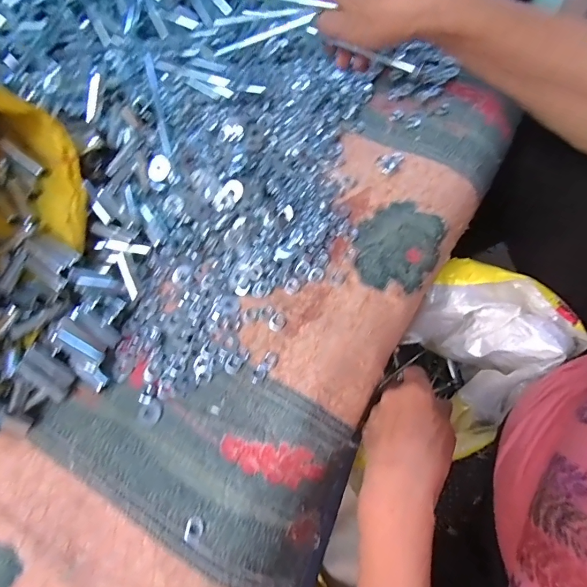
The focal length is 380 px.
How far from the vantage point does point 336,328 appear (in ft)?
1.06

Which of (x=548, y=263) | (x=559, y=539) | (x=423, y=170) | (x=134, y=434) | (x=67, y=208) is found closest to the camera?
(x=559, y=539)

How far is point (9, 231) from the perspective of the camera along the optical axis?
1.095 feet

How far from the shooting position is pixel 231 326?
0.34m

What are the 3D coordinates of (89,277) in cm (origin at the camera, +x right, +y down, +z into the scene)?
(-17.8, -1.4, 33.1)

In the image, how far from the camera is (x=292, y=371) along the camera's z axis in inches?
12.45

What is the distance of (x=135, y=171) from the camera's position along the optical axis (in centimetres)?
36.8

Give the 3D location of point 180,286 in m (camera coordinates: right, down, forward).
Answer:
(-0.106, -0.006, 0.354)

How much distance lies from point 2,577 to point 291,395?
0.24 metres

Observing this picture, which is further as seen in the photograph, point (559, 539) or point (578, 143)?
point (578, 143)

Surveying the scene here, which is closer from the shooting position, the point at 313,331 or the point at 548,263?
the point at 313,331

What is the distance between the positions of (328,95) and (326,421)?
340 mm

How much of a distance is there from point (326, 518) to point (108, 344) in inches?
9.54

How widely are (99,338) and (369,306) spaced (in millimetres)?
234

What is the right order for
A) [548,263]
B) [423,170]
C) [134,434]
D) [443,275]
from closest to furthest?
1. [134,434]
2. [423,170]
3. [443,275]
4. [548,263]

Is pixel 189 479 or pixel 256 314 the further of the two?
pixel 256 314

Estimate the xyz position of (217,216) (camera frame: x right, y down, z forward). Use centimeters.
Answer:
(-7.5, -7.6, 37.4)

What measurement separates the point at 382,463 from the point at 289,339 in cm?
12.1

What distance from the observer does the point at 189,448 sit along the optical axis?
0.30m

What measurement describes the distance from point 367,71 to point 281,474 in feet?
1.37

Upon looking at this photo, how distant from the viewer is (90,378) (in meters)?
0.32

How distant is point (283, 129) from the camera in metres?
0.40

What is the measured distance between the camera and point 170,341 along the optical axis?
335mm
